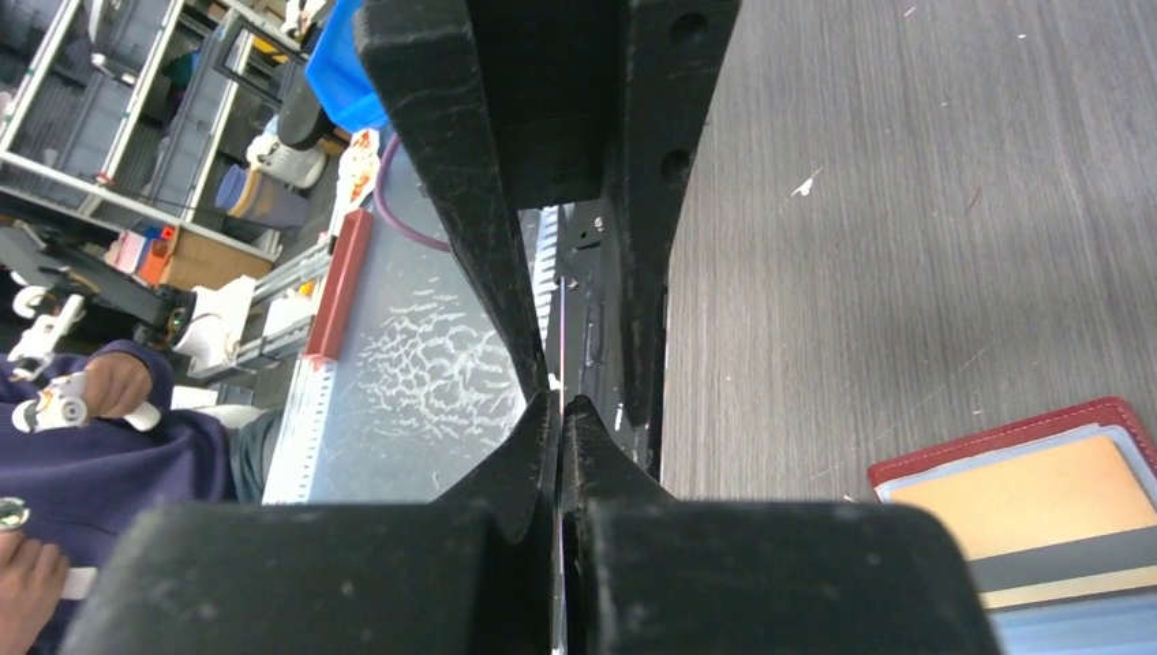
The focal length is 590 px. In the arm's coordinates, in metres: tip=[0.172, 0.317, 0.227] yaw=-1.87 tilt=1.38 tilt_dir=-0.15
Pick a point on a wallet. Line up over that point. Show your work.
Wallet: at (1038, 487)
Where the gripper would land: (831, 514)
Gap right in the picture ≈ 0.089 m
Gap up in the picture ≈ -0.001 m
Picture right, in the arm's axes = (cos(yaw), sin(yaw)) = (cos(-1.87), sin(-1.87)) = (-0.295, -0.956)
Picture up, in the arm's axes = (-sin(yaw), cos(yaw)) = (0.956, -0.295)
Move = gap right × picture right + gap up × picture up = 0.089 × (-0.295, -0.956) + (-0.001) × (0.956, -0.295) = (-0.027, -0.085) m
Target = tip + move = (0.172, 0.317) + (-0.027, -0.085) = (0.145, 0.232) m
Distance to move = √((-0.027)² + (-0.085)²) = 0.089 m
Lined up already (within 0.02 m)? 0.089 ≥ 0.02, so no
